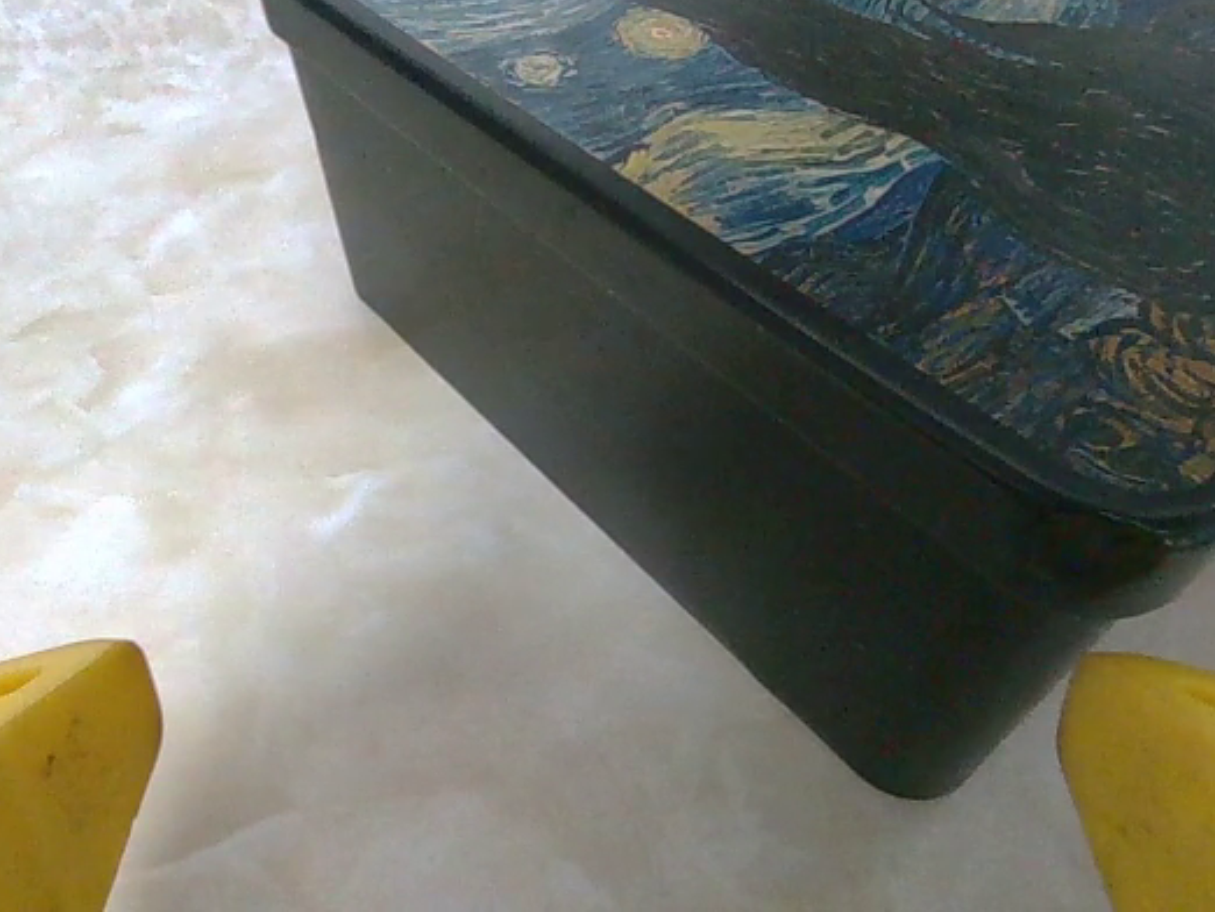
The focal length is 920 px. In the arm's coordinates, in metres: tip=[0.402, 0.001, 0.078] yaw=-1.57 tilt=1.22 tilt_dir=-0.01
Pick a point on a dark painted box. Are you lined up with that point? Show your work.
Dark painted box: at (855, 173)
Spot straight below the gripper: (594, 875)
Gap right in the picture ≈ 0.031 m
Gap up in the picture ≈ 0.060 m
Picture right, in the arm's axes = (cos(yaw), sin(yaw)) = (cos(-1.57), sin(-1.57)) = (0.001, -1.000)
Picture up, in the arm's axes = (-sin(yaw), cos(yaw)) = (1.000, 0.001)
Move = gap right × picture right + gap up × picture up = 0.031 × (0.001, -1.000) + 0.060 × (1.000, 0.001) = (0.060, -0.031) m
Target = tip + move = (0.402, 0.001) + (0.060, -0.031) = (0.462, -0.030) m
Distance to move = √(0.060² + (-0.031)²) = 0.068 m
Lined up (within 0.02 m)? 0.068 ≥ 0.02, so no
